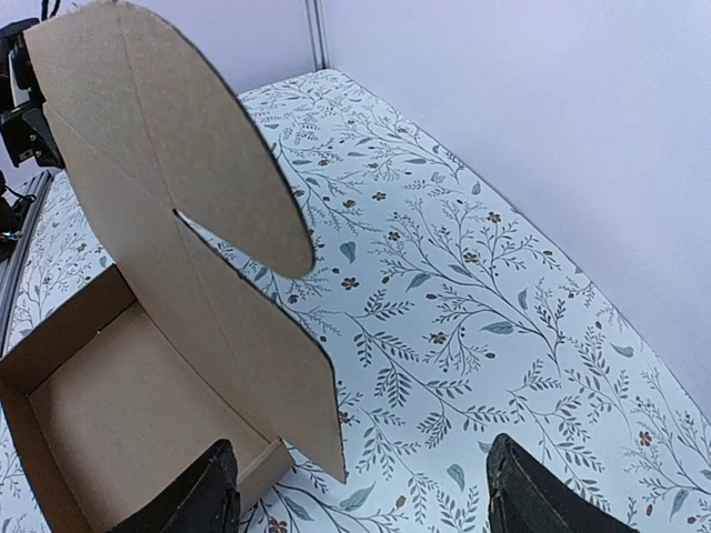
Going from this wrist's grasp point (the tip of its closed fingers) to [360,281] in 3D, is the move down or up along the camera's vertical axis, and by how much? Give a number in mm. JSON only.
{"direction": "up", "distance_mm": 35}

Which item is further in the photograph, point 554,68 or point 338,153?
point 338,153

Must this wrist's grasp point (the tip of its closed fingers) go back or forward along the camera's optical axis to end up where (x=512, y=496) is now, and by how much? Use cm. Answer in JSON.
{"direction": "back", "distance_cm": 1.8}

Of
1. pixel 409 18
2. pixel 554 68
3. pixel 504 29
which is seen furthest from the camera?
pixel 409 18

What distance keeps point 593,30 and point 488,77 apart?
0.538 feet

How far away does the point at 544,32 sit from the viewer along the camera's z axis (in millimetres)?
287

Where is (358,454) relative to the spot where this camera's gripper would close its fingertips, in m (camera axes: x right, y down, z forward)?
(0.000, 0.098, 0.182)

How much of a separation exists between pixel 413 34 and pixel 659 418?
56.9cm

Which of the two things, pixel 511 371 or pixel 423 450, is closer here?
pixel 423 450

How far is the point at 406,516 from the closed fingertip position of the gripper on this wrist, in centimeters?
20.2

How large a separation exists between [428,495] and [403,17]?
1.964 ft

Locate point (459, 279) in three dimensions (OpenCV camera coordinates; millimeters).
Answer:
(105, 16, 381)

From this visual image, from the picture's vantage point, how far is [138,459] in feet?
0.87

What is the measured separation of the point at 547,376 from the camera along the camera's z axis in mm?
299

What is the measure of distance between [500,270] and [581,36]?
0.25 meters

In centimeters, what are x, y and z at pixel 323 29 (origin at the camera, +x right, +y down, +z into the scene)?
(-7.8, -55.0, 77.0)

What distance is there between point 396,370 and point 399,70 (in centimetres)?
48.3

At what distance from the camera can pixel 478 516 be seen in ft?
0.76

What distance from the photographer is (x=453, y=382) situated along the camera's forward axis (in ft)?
1.01

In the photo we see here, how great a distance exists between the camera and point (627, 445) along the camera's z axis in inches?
9.58

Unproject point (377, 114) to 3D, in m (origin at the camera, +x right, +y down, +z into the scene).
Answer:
(0.035, -0.262, 0.631)

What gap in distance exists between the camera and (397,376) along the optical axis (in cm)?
31.7

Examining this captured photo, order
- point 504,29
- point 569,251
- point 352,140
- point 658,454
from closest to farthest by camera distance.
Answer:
point 658,454, point 504,29, point 569,251, point 352,140

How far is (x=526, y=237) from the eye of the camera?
0.41m

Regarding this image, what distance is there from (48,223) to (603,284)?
0.86 m

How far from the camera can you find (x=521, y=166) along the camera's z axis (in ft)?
1.34

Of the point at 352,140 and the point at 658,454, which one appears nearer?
the point at 658,454
